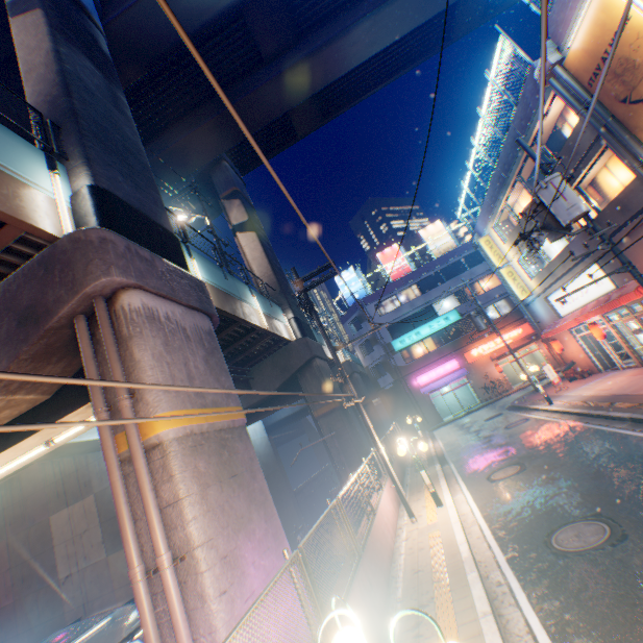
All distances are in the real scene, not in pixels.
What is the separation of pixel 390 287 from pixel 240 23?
26.6m

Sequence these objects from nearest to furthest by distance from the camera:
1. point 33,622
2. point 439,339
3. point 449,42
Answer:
point 33,622, point 449,42, point 439,339

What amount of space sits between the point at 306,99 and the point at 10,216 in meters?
24.0

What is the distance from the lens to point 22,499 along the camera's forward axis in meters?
18.3

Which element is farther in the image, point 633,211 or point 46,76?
point 633,211

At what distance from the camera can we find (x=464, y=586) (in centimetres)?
625

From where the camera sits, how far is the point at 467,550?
7423mm

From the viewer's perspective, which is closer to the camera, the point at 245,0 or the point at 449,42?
the point at 245,0

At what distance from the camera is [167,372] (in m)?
6.73

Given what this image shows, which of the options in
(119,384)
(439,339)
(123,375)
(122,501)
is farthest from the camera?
(439,339)

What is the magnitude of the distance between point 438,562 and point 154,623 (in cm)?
577

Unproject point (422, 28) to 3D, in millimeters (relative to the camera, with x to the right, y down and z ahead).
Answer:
(7319, -21155, 23981)

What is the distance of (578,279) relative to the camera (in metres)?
17.6

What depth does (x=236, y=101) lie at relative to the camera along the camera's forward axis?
21401 millimetres

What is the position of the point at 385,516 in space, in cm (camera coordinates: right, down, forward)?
(194, 592, 1015)

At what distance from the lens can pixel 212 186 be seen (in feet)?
85.5

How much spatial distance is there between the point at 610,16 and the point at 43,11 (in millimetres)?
16761

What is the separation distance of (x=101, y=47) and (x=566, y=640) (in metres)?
20.7

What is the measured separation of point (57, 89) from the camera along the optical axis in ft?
29.6

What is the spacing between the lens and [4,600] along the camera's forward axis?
1729 cm

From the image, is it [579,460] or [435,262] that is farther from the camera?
[435,262]

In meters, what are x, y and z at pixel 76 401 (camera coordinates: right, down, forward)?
(-5.66, 1.86, 7.74)

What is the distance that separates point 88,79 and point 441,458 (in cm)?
2232
